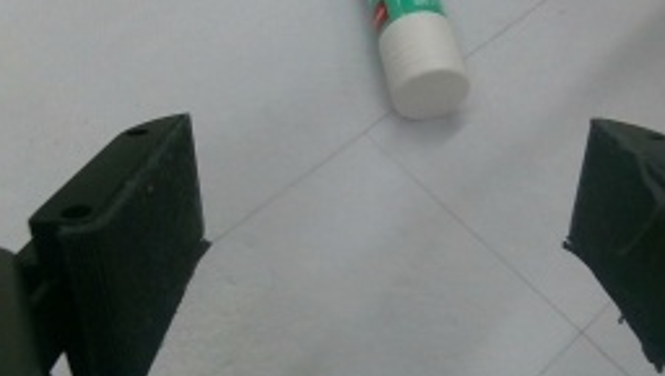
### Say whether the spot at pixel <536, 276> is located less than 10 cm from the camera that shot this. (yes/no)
no

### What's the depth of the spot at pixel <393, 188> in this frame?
18.1 cm

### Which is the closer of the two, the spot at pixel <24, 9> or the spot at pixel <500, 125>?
the spot at pixel <500, 125>

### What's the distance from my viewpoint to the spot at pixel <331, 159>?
18.8 cm

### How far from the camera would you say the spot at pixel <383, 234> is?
17.3 cm

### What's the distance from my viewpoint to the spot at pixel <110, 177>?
8.6 cm

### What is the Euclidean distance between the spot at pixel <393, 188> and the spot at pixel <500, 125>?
4.4 cm

